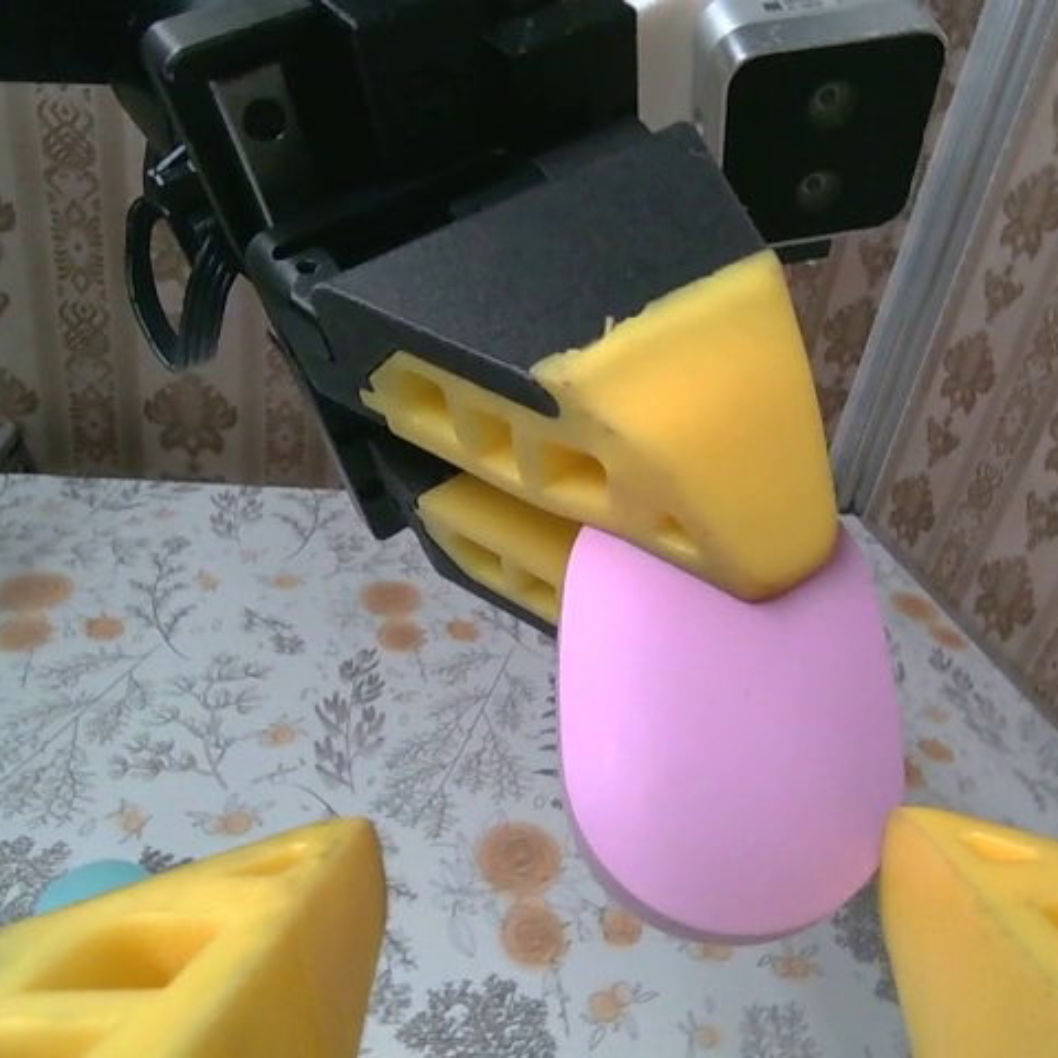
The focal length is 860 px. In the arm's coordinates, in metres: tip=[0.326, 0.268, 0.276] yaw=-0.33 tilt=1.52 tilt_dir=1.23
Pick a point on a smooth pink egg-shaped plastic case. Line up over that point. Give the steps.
Smooth pink egg-shaped plastic case: at (730, 726)
Spot straight below the gripper: (632, 856)
Gap right in the picture ≈ 0.008 m
Gap up in the picture ≈ 0.008 m
Picture right, in the arm's axes = (cos(yaw), sin(yaw)) = (cos(-0.33), sin(-0.33)) = (0.946, -0.324)
Picture up, in the arm's axes = (-sin(yaw), cos(yaw)) = (0.324, 0.946)
Move = gap right × picture right + gap up × picture up = 0.008 × (0.946, -0.324) + 0.008 × (0.324, 0.946) = (0.010, 0.005) m
Goal = tip + move = (0.326, 0.268) + (0.010, 0.005) = (0.336, 0.273) m
Distance to move = √(0.010² + 0.005²) = 0.011 m
Already lined up (within 0.02 m)? 0.011 < 0.02, so yes
